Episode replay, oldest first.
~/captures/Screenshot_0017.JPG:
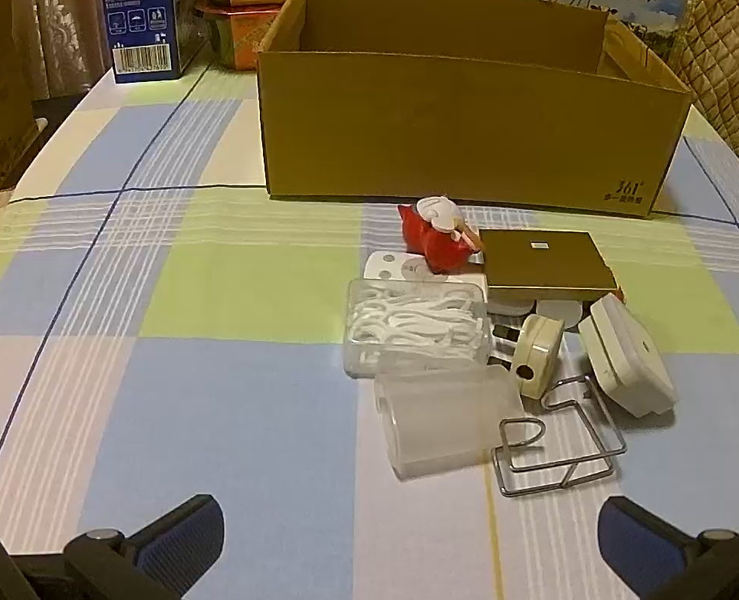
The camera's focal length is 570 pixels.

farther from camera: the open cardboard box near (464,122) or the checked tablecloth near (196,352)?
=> the open cardboard box
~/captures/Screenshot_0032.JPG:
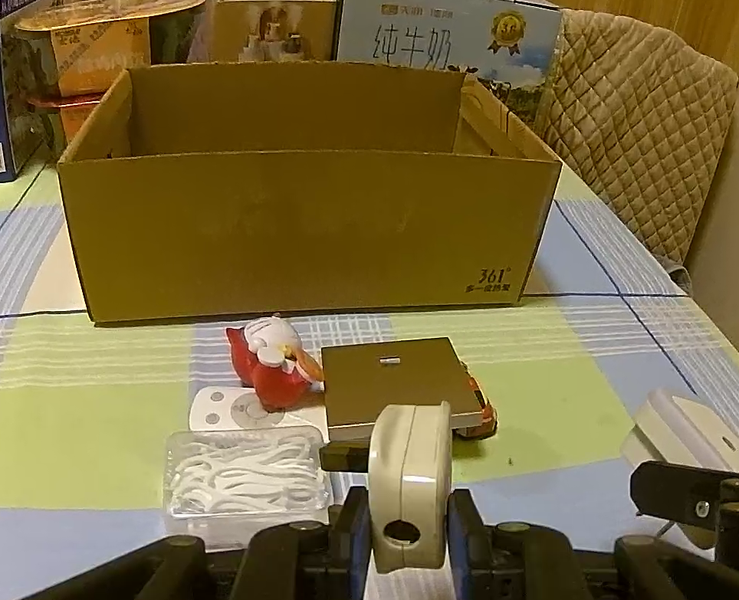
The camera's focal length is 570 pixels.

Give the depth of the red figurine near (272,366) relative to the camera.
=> ~30.6 centimeters
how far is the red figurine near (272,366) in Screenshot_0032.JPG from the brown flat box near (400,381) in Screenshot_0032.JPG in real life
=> ~7.7 centimeters
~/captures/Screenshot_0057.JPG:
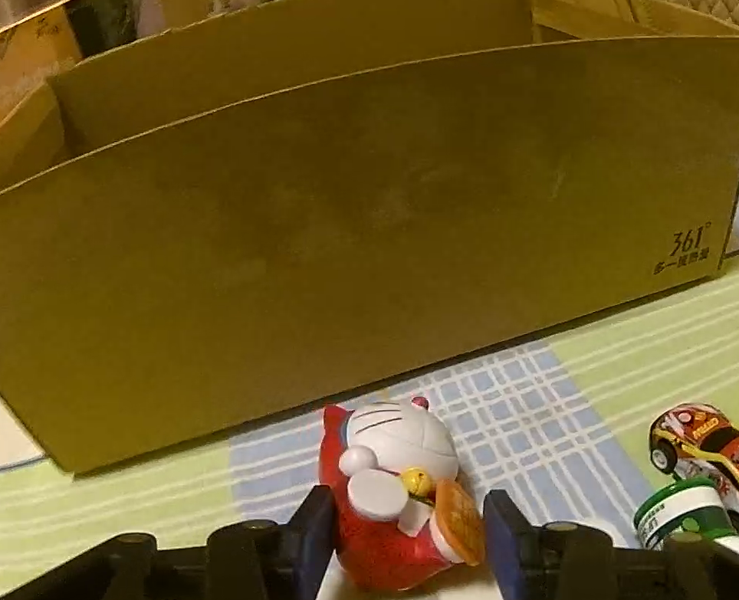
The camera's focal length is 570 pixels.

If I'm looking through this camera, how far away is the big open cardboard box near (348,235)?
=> ~18.5 centimeters
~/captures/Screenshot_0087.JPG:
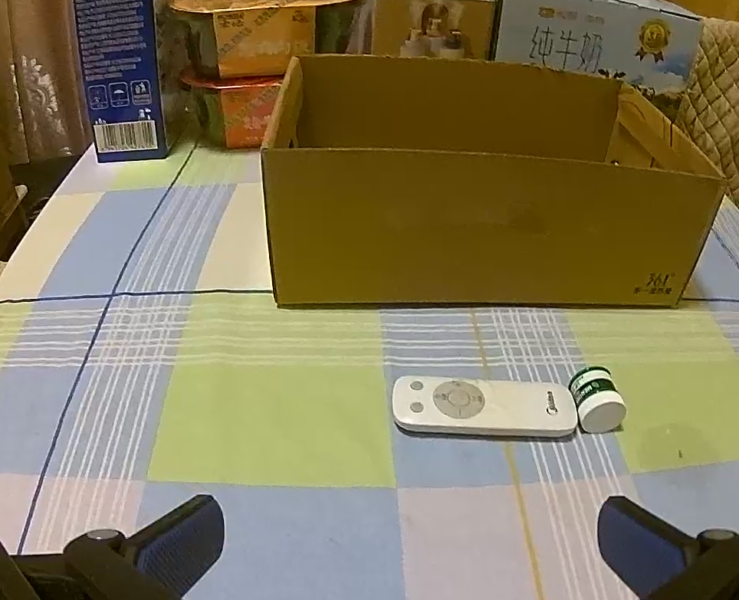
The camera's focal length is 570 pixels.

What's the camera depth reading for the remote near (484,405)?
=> ~33.6 centimeters
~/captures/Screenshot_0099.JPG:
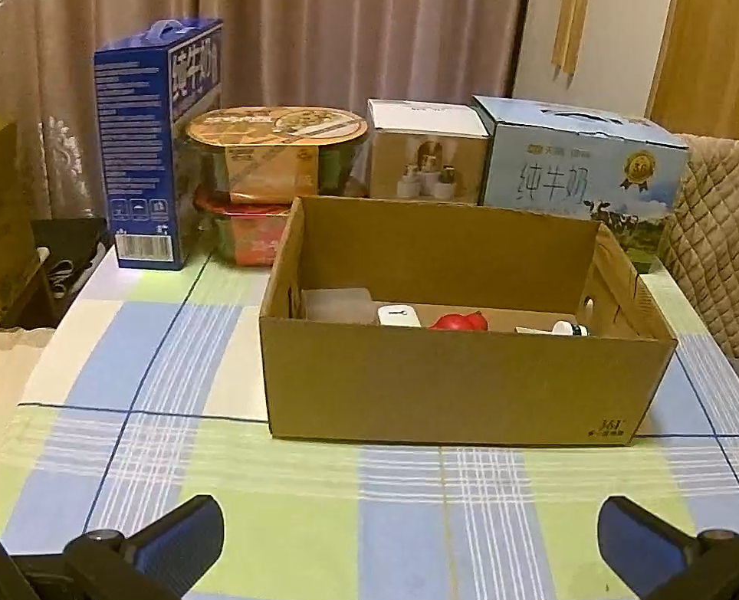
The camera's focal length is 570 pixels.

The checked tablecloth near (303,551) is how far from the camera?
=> ~38.7 centimeters
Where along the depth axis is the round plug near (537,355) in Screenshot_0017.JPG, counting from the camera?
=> ~29.4 centimeters
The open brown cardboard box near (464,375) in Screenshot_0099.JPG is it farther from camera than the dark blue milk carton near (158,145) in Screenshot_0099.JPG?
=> no
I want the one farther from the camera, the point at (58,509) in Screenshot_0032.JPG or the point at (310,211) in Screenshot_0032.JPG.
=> the point at (310,211) in Screenshot_0032.JPG
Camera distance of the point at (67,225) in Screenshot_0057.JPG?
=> ~15.5 centimeters
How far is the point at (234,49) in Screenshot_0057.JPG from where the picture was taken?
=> ~32.5 centimeters
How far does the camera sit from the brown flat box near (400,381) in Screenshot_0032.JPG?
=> ~33.4 centimeters
